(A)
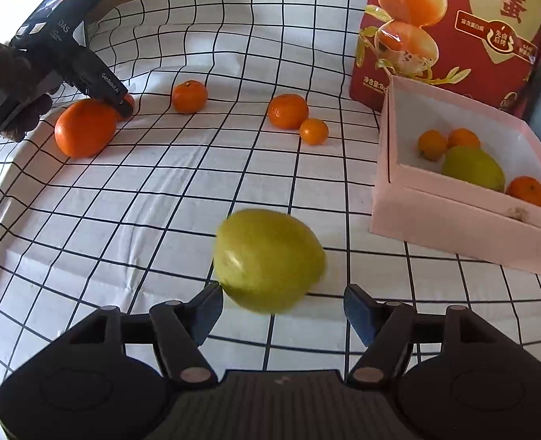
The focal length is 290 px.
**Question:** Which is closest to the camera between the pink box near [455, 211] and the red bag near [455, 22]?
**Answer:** It's the pink box.

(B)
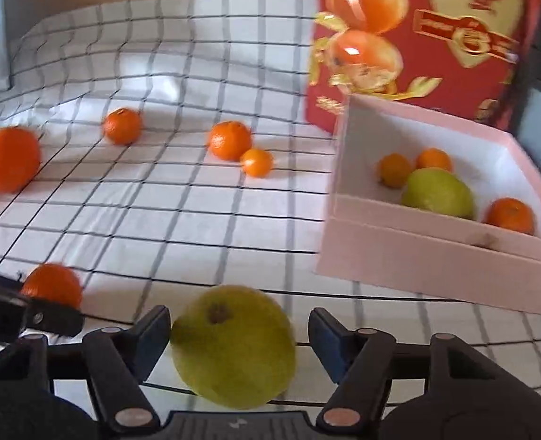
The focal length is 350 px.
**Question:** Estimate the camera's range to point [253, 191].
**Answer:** About 12.6 inches.

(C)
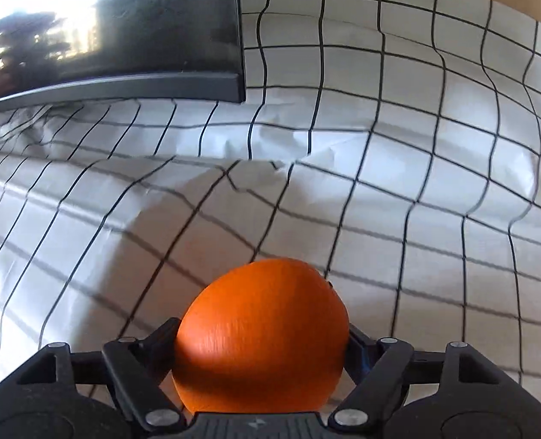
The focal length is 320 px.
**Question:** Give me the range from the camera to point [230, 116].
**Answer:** 10.3 inches, roughly.

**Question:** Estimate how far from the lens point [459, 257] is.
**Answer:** 7.8 inches, roughly.

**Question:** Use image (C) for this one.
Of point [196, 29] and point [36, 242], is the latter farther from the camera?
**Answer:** Yes.

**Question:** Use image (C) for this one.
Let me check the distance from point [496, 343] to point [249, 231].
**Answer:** approx 7.1 inches

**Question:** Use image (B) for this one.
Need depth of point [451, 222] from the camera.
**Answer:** Around 7.7 inches.

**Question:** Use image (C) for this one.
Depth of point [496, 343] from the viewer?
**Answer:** Depth: 6.0 inches.

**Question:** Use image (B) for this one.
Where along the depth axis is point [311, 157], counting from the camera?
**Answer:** Somewhere near 14.8 inches.

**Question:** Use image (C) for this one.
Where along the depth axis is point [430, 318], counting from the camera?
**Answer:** About 6.7 inches from the camera.

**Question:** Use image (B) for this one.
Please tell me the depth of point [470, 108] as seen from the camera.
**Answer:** Maybe 12.9 inches.

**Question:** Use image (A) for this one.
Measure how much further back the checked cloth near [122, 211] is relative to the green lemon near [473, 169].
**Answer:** by 1.6 inches

